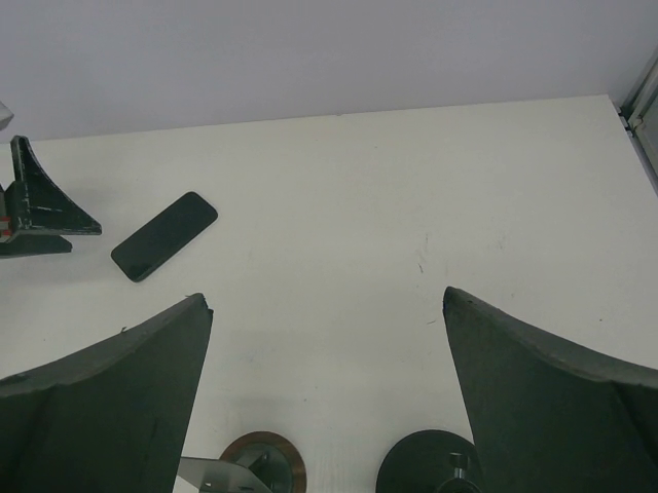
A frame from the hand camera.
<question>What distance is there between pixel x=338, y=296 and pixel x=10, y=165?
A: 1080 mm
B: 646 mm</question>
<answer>B</answer>
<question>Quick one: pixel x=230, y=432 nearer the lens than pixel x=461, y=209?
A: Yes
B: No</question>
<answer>A</answer>
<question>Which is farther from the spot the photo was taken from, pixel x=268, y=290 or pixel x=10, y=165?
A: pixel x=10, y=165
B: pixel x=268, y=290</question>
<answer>A</answer>
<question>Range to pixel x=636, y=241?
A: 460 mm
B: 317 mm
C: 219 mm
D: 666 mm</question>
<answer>A</answer>
